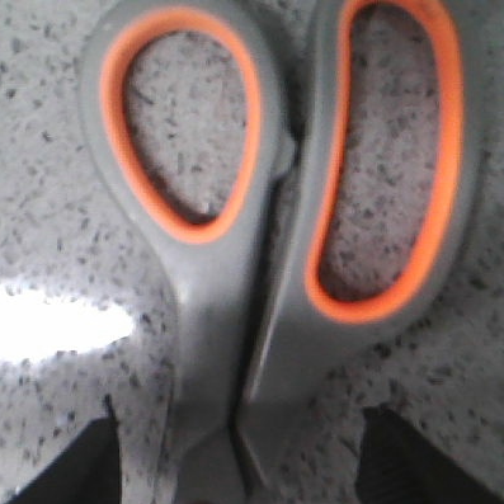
Distance from the end of the fingers to the scissors, please. Answer in cm. A rough figure will do. Number only.
2

